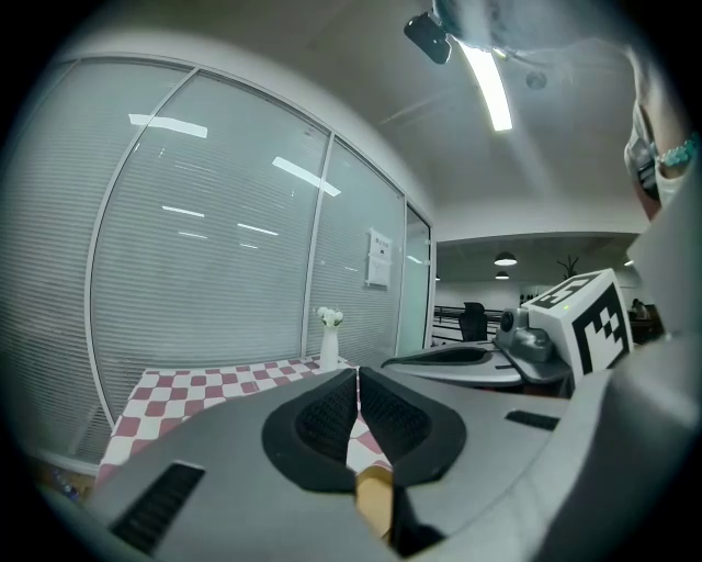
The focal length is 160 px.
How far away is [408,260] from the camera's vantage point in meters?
1.89

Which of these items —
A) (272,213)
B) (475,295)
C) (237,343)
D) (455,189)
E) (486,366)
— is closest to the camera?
(486,366)

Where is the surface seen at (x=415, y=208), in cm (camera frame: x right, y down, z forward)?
(80.4, -97.3, 196.6)

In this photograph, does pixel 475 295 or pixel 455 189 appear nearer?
pixel 455 189

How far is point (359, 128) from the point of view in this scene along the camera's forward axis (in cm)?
124.8

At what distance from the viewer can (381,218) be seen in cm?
146.1

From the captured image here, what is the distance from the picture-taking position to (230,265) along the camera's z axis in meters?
0.66

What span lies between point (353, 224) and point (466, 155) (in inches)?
96.23

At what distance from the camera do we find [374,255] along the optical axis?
1.38 metres

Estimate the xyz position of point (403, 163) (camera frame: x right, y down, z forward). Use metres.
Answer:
(0.642, -1.545, 1.809)

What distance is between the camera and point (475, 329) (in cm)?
171.5

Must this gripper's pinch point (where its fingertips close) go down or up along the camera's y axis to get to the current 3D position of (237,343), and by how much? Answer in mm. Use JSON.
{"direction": "down", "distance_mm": 237}

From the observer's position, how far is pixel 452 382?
8.9 centimetres

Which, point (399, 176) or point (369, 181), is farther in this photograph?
point (399, 176)

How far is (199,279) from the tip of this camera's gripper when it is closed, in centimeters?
81.6

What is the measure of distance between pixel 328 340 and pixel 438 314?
2909mm

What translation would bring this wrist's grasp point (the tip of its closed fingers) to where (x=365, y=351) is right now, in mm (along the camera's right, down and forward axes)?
(98, 531, 1221)

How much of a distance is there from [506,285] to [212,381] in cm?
494.7

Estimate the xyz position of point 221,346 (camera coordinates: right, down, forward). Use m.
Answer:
(-0.612, 0.295, 0.618)

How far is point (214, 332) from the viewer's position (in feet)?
1.98

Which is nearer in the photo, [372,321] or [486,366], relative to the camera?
[486,366]

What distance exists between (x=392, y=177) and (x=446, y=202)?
1522 mm

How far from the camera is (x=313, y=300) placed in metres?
0.98

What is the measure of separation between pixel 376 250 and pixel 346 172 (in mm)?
688

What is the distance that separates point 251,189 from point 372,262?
99.7 centimetres

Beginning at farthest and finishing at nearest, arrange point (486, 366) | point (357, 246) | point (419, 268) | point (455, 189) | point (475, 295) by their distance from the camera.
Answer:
point (475, 295) → point (455, 189) → point (419, 268) → point (357, 246) → point (486, 366)

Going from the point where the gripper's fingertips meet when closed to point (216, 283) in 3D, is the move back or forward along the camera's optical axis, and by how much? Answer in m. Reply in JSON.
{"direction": "forward", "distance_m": 0.508}
